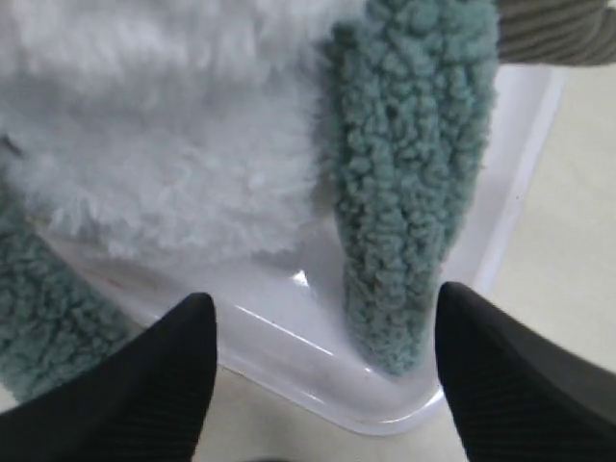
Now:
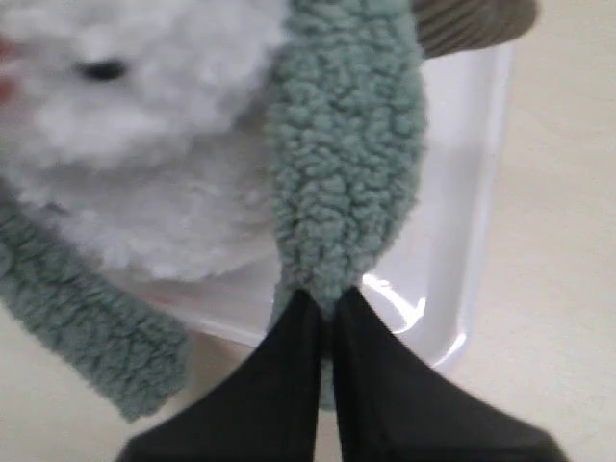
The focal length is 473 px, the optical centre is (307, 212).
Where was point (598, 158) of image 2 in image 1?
out of view
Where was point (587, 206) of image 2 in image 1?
[610, 274]
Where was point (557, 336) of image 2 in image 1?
hidden
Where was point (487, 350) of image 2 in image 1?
hidden
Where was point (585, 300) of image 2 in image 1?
hidden
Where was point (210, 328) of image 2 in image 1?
hidden
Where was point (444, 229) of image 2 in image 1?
[451, 267]
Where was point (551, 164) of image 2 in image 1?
[578, 219]
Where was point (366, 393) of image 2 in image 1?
on the gripper
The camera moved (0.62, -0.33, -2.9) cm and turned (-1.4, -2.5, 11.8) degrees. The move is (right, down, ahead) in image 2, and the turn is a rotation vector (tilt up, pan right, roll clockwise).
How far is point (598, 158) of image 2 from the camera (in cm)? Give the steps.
Match in image 1: out of view, so can't triangulate
Estimated depth ≈ 22.8 cm
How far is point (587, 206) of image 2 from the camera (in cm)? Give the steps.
Match in image 1: (610, 274)
Lens distortion: small
Corrected for the turn = (610, 274) rotated by (1.4, 2.5, -11.8) degrees = (645, 197)
Disparity in x = 645 - 587 = 58 px
Pixels from centre = 645 - 307 = 338 px
Depth = (focal length * move right - pixels from centre * move ahead) / disparity = (473 * 0.62 - 338 * (-2.9)) / 58 = (293.26 - (-980.2)) / 58 = 1273.46 / 58 = 22.0 cm
